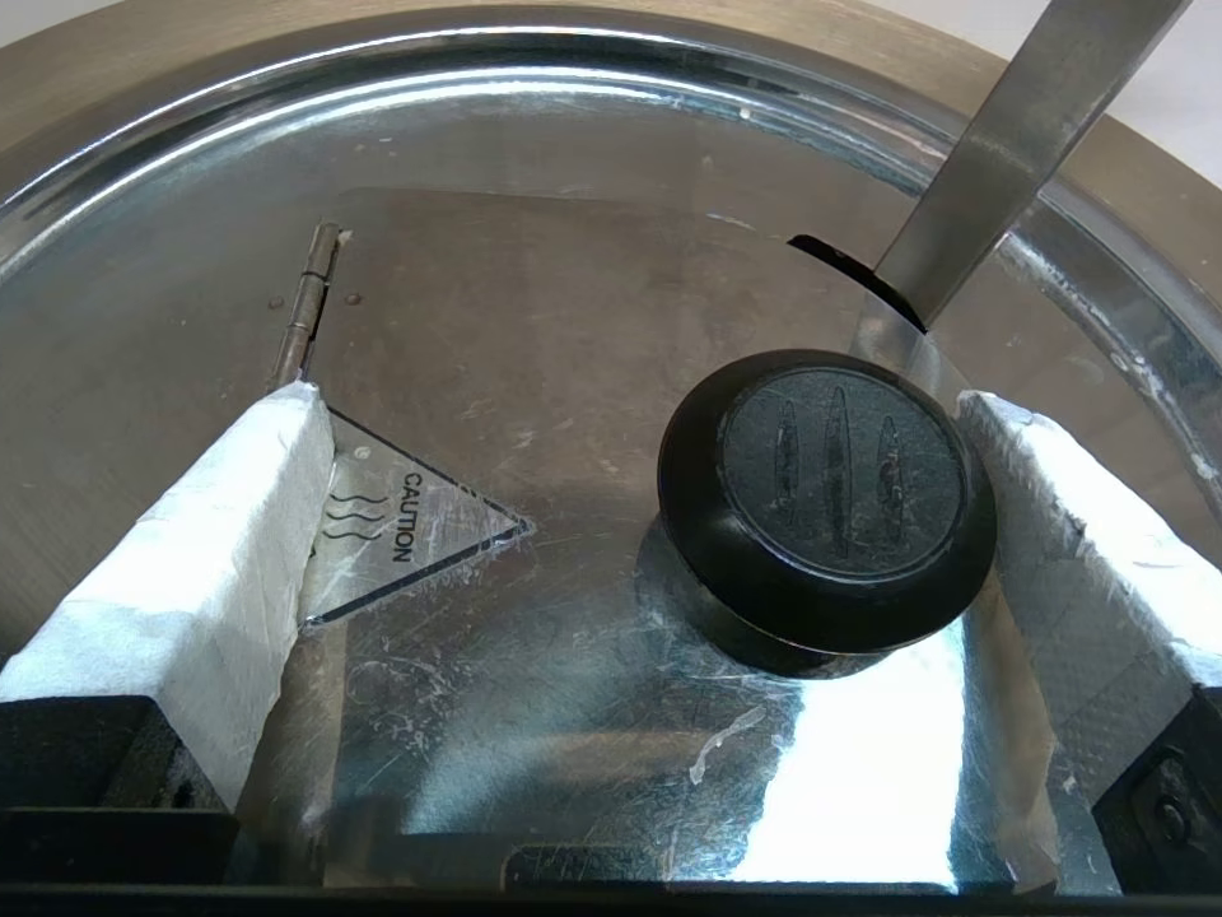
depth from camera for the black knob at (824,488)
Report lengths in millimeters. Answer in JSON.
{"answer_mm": 109}

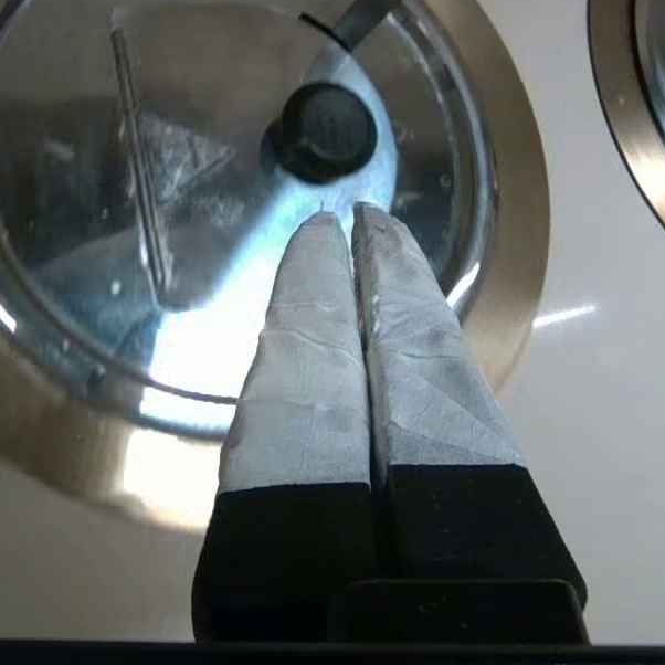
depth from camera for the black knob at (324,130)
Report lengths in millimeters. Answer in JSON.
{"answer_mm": 321}

